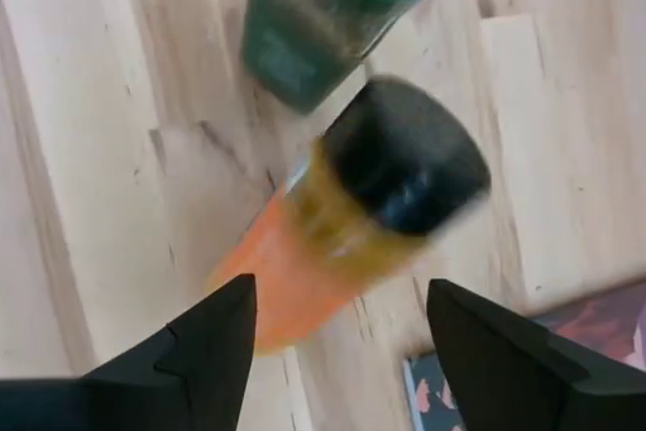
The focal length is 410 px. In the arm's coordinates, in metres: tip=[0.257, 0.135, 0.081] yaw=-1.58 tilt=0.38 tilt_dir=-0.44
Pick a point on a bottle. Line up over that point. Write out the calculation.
Bottle: at (364, 177)
Where the gripper would land: (326, 280)
Error right in the picture ≈ 0.005 m
Error up in the picture ≈ 0.030 m
Picture right, in the arm's axes = (cos(yaw), sin(yaw)) = (cos(-1.58), sin(-1.58)) = (-0.009, -1.000)
Picture up, in the arm's axes = (-sin(yaw), cos(yaw)) = (1.000, -0.009)
Move = error right × picture right + error up × picture up = 0.005 × (-0.009, -1.000) + 0.030 × (1.000, -0.009) = (0.030, -0.005) m
New position = tip + move = (0.257, 0.135) + (0.030, -0.005) = (0.287, 0.130) m
Distance to move = √(0.030² + (-0.005)²) = 0.030 m
Lined up to begin with (within 0.02 m)? 0.030 ≥ 0.02, so no
